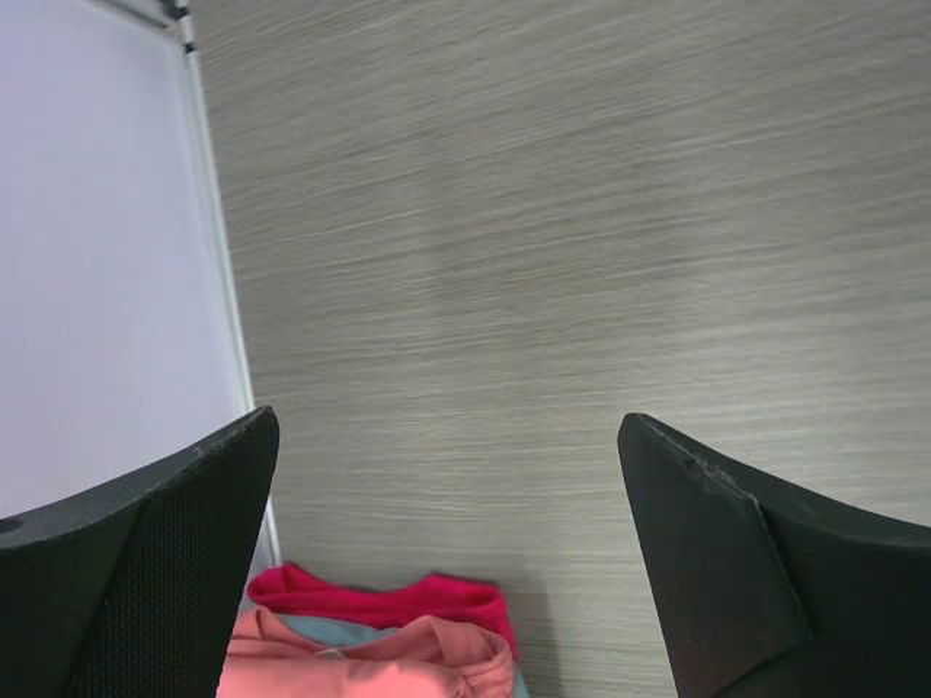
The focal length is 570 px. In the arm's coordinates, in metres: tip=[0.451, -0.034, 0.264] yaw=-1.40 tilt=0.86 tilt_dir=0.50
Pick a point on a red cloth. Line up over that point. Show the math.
Red cloth: at (285, 589)
Going straight down, the gripper lands at: (589, 351)
Offset right in the image ~ -0.247 m
Offset up in the image ~ -0.206 m
Image right, in the arm's axes = (cos(yaw), sin(yaw)) = (cos(-1.40), sin(-1.40)) = (0.170, -0.985)
Image up, in the arm's axes = (-sin(yaw), cos(yaw)) = (0.985, 0.170)
Move = offset right * image right + offset up * image up = -0.247 * (0.170, -0.985) + (-0.206) * (0.985, 0.170) = (-0.245, 0.208) m
New position = tip + move = (0.451, -0.034) + (-0.245, 0.208) = (0.206, 0.174) m
Length of the move = sqrt((-0.245)**2 + 0.208**2) = 0.321 m
Lined up before moving (within 0.02 m)? 0.321 >= 0.02, so no
